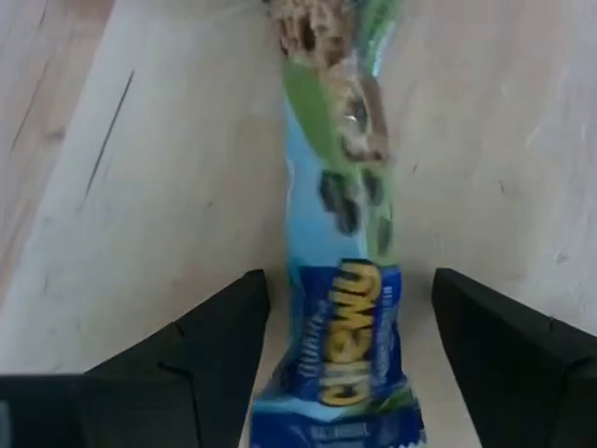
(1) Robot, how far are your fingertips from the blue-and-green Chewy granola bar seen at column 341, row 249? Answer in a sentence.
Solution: Measured from the fingertips, the blue-and-green Chewy granola bar seen at column 341, row 249 is 0.03 m away.
